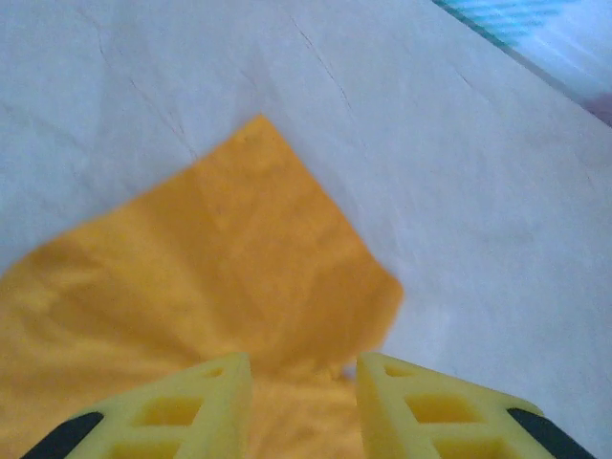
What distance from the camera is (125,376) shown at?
0.678 ft

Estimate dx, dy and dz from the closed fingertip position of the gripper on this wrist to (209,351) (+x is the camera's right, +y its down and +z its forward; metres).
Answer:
(-0.054, 0.035, 0.125)

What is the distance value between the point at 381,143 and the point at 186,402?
0.229 metres

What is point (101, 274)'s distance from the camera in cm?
20.6

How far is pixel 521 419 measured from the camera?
0.060 metres

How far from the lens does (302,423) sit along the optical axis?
22.9 centimetres

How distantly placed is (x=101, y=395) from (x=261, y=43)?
9.20 inches

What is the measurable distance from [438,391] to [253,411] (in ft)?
0.585

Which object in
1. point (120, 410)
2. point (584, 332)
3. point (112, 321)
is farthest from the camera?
point (584, 332)

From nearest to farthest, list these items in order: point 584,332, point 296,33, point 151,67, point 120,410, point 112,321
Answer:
1. point 120,410
2. point 112,321
3. point 151,67
4. point 296,33
5. point 584,332

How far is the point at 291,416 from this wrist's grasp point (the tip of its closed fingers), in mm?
156

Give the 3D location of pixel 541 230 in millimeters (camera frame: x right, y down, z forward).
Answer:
(189, 0, 292)

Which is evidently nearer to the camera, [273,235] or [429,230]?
[273,235]

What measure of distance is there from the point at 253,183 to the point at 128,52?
110 millimetres

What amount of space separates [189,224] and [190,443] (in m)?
0.180

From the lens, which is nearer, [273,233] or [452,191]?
[273,233]

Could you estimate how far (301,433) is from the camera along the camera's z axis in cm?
22.9

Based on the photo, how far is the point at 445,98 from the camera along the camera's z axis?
281mm

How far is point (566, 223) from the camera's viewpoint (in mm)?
299

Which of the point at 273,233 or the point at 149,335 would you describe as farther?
the point at 273,233

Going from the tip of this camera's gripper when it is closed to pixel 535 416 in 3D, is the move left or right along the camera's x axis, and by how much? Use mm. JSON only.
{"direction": "right", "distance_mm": 38}

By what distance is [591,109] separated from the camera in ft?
1.047

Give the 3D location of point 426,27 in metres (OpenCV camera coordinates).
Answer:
(0.095, -0.155, 0.283)

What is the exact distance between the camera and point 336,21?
26.4cm

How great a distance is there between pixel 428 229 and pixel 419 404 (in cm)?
21.2

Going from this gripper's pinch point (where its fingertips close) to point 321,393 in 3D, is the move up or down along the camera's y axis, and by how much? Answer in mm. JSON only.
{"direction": "down", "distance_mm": 66}

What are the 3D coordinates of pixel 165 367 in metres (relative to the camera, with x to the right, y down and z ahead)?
(-0.076, 0.078, 0.211)
